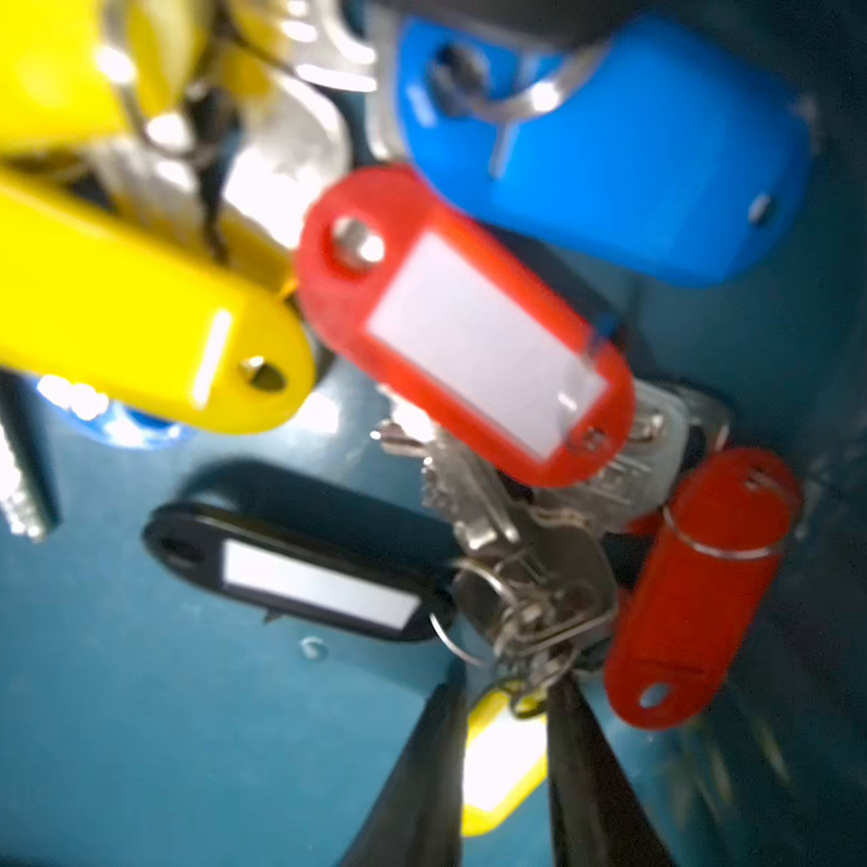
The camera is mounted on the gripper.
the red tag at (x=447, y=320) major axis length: 4.5 cm
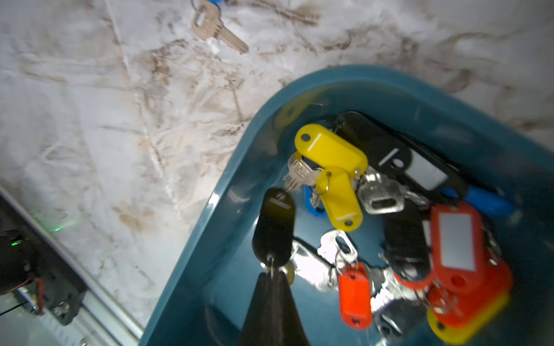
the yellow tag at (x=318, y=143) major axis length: 4.8 cm
